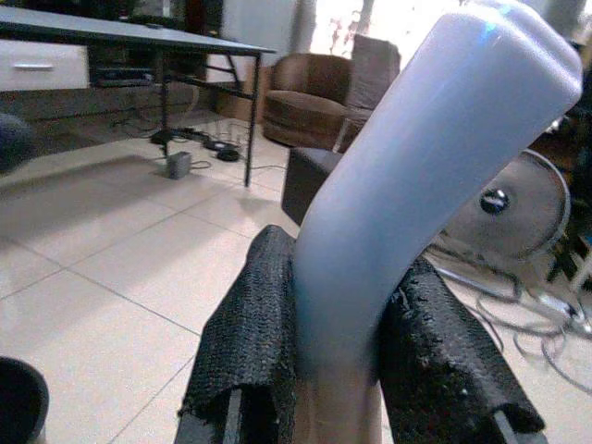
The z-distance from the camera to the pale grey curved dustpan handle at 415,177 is 63 millimetres.
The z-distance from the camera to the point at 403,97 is 65 millimetres.
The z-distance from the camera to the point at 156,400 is 755 millimetres.
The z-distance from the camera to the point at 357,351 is 73 millimetres.
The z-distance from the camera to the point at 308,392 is 79 millimetres.
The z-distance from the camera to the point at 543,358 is 1037 millimetres.
